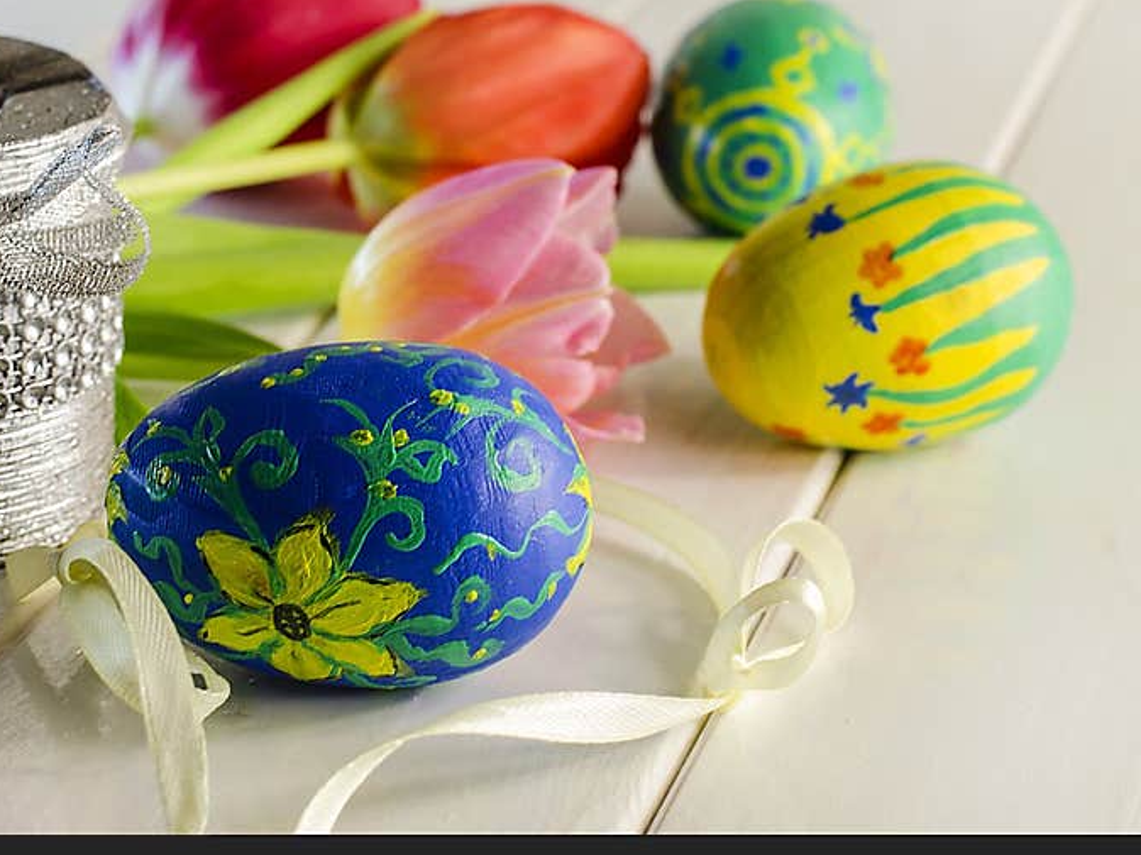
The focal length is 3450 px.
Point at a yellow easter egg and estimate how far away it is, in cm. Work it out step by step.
Location: (889, 308)
Edge pixels: (706, 356), (1065, 264)
Span in the image = √((1065 - 706)² + (356 - 264)²) = 371 px
Real span ≈ 5.3 cm
Distance from the camera = focal length · real span / span in the image = 3450 · 5.3 / 371 = 49.3 cm
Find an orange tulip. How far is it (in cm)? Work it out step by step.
Location: (493, 100)
Edge pixels: (334, 137), (649, 63)
Span in the image = √((649 - 334)² + (137 - 63)²) = 324 px
Real span ≈ 5.4 cm
Distance from the camera = focal length · real span / span in the image = 3450 · 5.4 / 324 = 57.5 cm
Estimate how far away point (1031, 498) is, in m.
0.503
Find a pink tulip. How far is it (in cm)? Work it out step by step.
Location: (512, 281)
Edge pixels: (380, 224), (664, 349)
Span in the image = √((664 - 380)² + (349 - 224)²) = 310 px
Real span ≈ 4.4 cm
Distance from the camera = focal length · real span / span in the image = 3450 · 4.4 / 310 = 49.0 cm
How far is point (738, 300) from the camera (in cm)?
50.0
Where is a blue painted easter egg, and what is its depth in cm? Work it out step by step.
Location: (358, 512)
Edge pixels: (107, 508), (591, 518)
Span in the image = √((591 - 107)² + (518 - 508)²) = 484 px
Real span ≈ 6.0 cm
Distance from the camera = focal length · real span / span in the image = 3450 · 6.0 / 484 = 42.8 cm
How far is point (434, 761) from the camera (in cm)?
43.2
